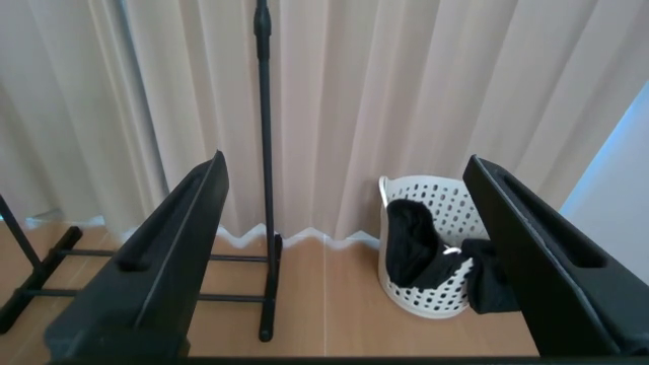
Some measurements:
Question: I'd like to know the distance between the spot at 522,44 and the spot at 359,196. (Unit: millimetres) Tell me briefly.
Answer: Close to 661 millimeters.

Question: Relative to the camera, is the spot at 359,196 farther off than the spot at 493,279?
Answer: yes

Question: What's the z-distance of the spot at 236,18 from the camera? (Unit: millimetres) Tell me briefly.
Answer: The depth is 863 millimeters.

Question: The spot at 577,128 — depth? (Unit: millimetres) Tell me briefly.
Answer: The spot at 577,128 sits about 1013 millimeters away.

